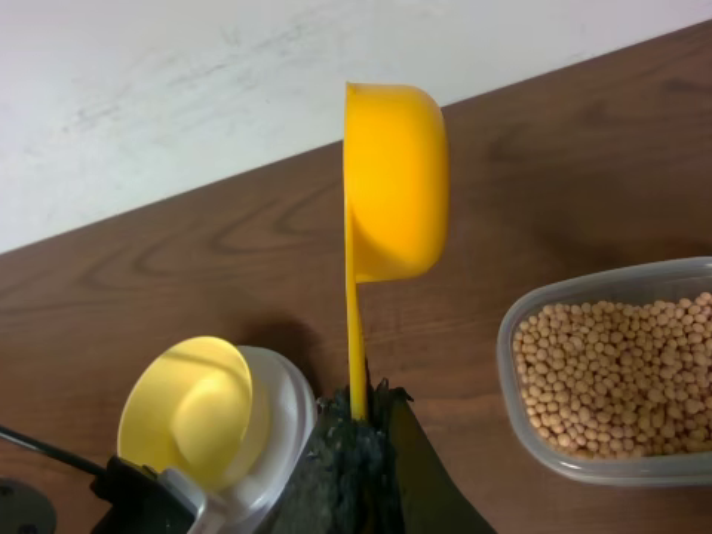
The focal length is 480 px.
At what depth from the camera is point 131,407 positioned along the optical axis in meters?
0.37

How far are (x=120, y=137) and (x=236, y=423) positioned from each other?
38.0cm

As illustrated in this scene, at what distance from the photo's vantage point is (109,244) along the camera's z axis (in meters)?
0.64

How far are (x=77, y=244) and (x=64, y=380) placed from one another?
0.22 m

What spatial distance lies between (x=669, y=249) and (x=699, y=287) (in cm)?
8.6

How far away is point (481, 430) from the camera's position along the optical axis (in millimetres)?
350

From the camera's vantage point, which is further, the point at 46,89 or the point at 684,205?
the point at 46,89

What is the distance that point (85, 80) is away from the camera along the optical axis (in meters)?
0.50

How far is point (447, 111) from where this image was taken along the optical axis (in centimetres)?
54.0

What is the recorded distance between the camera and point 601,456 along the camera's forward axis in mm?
261

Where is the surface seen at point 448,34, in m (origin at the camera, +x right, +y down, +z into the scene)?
(0.093, -0.233, 0.480)

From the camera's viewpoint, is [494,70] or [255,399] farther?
[494,70]

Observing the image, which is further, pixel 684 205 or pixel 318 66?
pixel 318 66

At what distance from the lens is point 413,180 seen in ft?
0.36

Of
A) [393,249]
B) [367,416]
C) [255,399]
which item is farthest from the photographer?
[255,399]

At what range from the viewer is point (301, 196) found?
1.811 ft

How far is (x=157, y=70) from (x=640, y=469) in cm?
53.0

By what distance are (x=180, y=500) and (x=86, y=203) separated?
52.0cm

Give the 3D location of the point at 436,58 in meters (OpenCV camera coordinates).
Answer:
(0.084, -0.217, 0.500)

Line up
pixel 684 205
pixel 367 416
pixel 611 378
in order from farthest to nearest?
pixel 684 205 > pixel 611 378 > pixel 367 416

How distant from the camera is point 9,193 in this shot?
2.070ft

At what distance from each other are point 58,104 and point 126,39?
125 mm

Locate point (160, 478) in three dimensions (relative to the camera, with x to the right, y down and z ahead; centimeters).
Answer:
(-11.2, 12.2, 27.5)
